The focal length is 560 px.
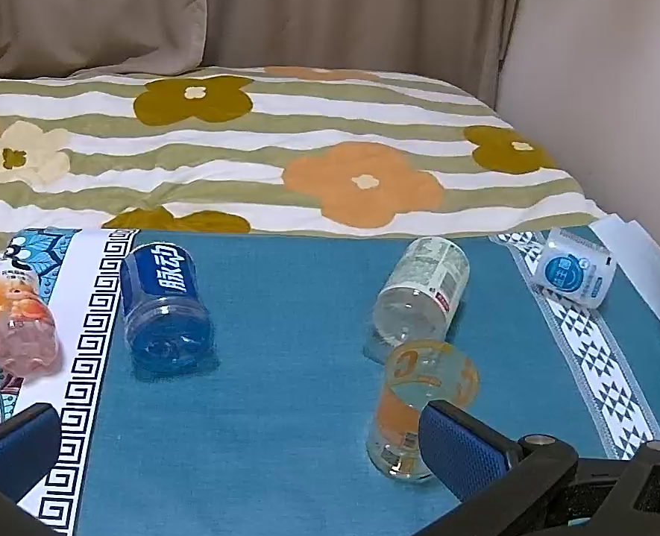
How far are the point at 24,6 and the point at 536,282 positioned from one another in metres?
1.39

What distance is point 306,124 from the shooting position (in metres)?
1.11

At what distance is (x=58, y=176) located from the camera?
92.8cm

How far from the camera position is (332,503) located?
331 millimetres

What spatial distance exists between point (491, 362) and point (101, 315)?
324 mm

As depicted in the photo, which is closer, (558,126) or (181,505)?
(181,505)

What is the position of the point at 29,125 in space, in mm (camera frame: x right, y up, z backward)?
(-632, 313, -1038)

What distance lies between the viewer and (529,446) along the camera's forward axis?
0.10 m

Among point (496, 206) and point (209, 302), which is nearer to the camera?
point (209, 302)

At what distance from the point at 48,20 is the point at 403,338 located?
1331 millimetres

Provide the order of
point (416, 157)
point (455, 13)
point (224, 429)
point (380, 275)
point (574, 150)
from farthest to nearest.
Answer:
point (455, 13) > point (574, 150) > point (416, 157) > point (380, 275) > point (224, 429)

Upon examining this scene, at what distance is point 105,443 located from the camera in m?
0.34

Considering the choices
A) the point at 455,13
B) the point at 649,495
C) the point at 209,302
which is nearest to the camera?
the point at 649,495

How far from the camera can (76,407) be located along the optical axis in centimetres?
35.6

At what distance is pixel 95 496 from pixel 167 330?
12.5 cm

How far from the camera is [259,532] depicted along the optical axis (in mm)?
308

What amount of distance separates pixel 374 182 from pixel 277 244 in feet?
1.59

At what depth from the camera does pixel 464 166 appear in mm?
1060

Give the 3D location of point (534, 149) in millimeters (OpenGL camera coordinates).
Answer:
(448, 253, -1131)

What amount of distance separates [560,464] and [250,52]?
1.52 meters

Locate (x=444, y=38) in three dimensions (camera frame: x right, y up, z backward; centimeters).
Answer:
(35.1, 66.1, -150.1)

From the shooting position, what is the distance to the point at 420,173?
101.8cm

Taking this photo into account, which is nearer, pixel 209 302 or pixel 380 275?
pixel 209 302
